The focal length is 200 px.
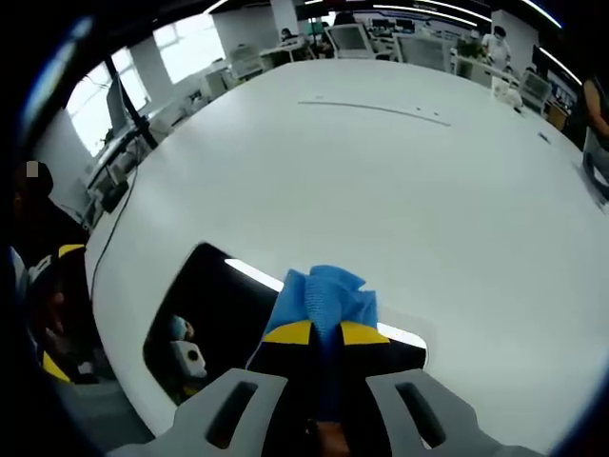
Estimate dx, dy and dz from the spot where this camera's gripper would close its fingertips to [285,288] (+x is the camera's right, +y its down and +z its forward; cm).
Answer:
(-3.2, -1.7, 0.8)

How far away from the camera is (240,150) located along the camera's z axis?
278mm

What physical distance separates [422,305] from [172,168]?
451 millimetres

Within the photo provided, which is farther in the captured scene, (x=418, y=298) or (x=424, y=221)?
(x=424, y=221)

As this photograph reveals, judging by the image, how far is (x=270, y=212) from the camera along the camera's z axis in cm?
19.6

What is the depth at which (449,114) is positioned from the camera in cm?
27.1

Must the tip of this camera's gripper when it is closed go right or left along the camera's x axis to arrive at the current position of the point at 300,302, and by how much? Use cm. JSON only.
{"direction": "left", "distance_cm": 2.1}

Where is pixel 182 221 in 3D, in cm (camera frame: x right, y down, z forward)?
(-17.3, -1.6, 21.8)

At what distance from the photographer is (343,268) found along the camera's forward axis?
15.4cm

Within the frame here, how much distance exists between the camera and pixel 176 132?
1.502 ft

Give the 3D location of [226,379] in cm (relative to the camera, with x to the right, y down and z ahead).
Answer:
(-3.1, 5.1, 5.2)

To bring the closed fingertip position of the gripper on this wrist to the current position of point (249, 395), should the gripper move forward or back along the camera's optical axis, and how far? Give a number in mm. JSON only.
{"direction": "back", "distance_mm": 76}

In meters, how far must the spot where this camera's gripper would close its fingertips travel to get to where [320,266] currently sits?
0.04

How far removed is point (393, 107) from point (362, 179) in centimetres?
21.6

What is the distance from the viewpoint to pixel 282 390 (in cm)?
5.0

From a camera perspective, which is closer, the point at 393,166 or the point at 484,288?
the point at 484,288

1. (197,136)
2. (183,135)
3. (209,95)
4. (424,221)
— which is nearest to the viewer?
(424,221)

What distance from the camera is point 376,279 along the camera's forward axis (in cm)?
14.4

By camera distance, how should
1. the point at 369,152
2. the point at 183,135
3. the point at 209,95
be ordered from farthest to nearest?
the point at 209,95 → the point at 183,135 → the point at 369,152

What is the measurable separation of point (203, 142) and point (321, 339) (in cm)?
42.2

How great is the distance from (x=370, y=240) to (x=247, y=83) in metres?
0.83

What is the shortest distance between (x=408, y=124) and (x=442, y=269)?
237 mm

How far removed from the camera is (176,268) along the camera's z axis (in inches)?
7.06

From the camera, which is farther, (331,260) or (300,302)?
(331,260)

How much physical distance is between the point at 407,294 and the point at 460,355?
0.223 feet

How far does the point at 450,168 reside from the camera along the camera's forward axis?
0.634ft

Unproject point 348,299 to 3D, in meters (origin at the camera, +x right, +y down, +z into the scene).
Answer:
(0.020, 0.040, 0.116)
